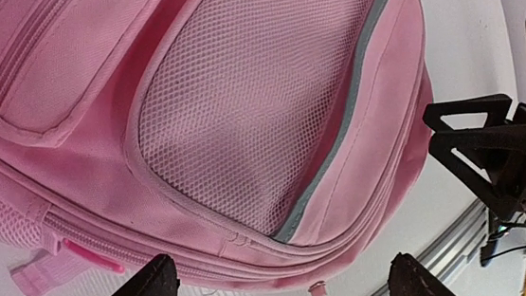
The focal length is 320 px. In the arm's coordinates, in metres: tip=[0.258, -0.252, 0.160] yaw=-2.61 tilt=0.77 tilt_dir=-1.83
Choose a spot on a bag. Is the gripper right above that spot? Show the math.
Bag: pixel (212, 94)
Going straight down, the gripper lands at: (230, 233)
Offset right in the image ≈ -0.005 m
Offset up in the image ≈ 0.060 m
Image right, in the arm's axes = (cos(yaw), sin(yaw)) = (cos(-2.61), sin(-2.61)) = (-0.862, -0.507)
Image up, in the arm's axes = (-sin(yaw), cos(yaw)) = (0.507, -0.862)
Move = offset right * image right + offset up * image up = -0.005 * (-0.862, -0.507) + 0.060 * (0.507, -0.862) = (0.035, -0.049) m
Goal = tip + move = (0.258, -0.252) + (0.035, -0.049) = (0.293, -0.301) m
Length of the move = sqrt(0.035^2 + (-0.049)^2) = 0.060 m
Lined up (within 0.02 m)? 0.060 >= 0.02, so no
